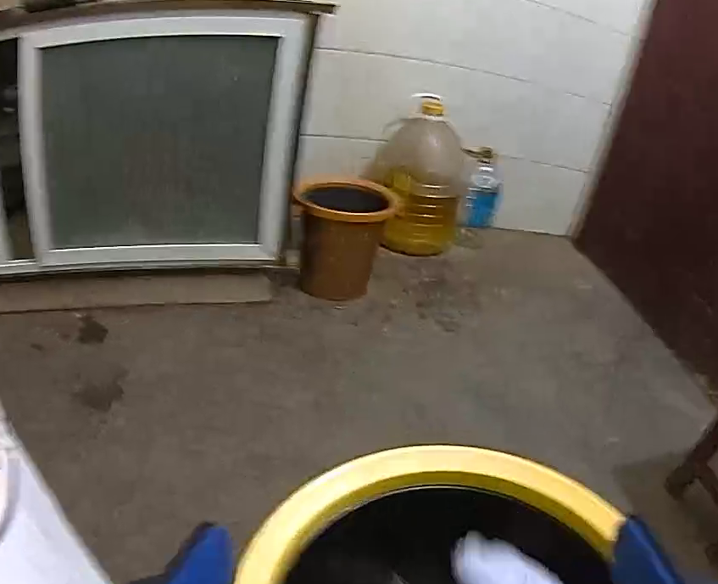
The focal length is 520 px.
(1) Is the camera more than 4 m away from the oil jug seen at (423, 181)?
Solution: no
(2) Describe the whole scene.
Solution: A yellow-rimmed bin with a dark inside is in the foreground, above a grey concrete floor. Against the white tiled wall stand a brown bucket with an orange rim, a large clear jug partly filled with yellow liquid, and a small bottle of blue liquid. A cabinet with a pale frame and a greenish-grey panel is on the left, and a dark red surface is on the right.
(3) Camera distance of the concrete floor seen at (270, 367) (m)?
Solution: 1.13
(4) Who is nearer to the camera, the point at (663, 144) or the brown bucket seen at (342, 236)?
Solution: brown bucket seen at (342, 236)
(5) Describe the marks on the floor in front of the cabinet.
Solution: Dark, irregular stains
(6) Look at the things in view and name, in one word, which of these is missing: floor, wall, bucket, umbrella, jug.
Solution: Umbrella
